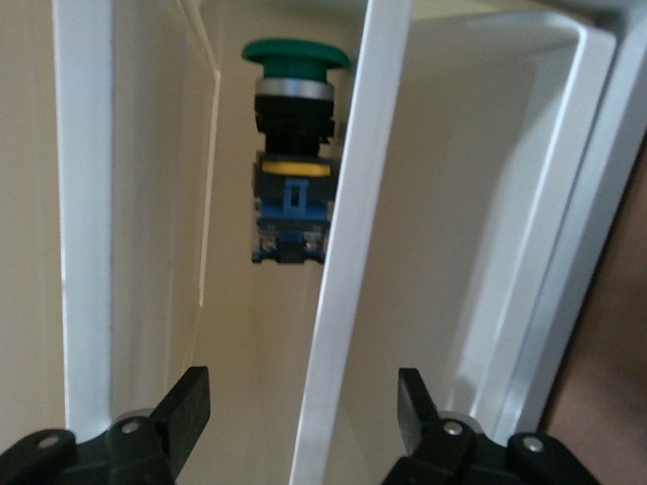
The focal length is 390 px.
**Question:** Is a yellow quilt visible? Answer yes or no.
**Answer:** No.

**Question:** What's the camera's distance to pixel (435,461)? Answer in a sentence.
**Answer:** The z-distance from the camera to pixel (435,461) is 9.0 cm.

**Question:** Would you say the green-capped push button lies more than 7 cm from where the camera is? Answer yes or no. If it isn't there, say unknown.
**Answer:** Yes.

